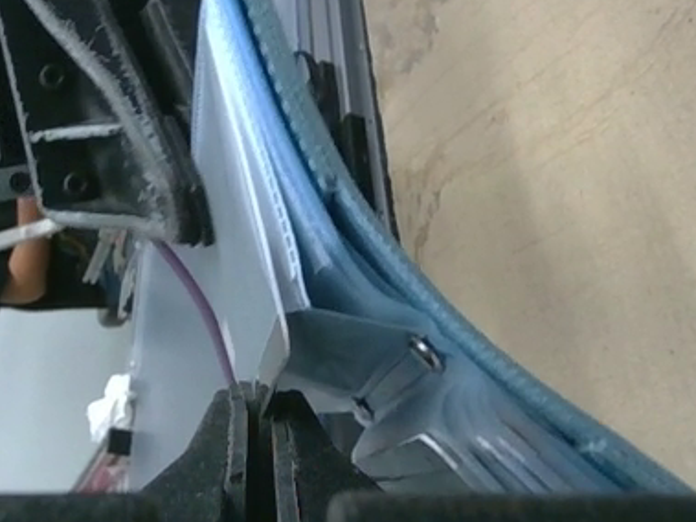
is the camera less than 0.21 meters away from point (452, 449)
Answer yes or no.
Yes.

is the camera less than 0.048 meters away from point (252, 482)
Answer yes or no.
No.

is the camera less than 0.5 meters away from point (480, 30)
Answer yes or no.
Yes.

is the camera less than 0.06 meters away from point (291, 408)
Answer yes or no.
No.

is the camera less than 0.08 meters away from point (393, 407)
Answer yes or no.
No.

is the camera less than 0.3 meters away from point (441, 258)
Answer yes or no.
No.

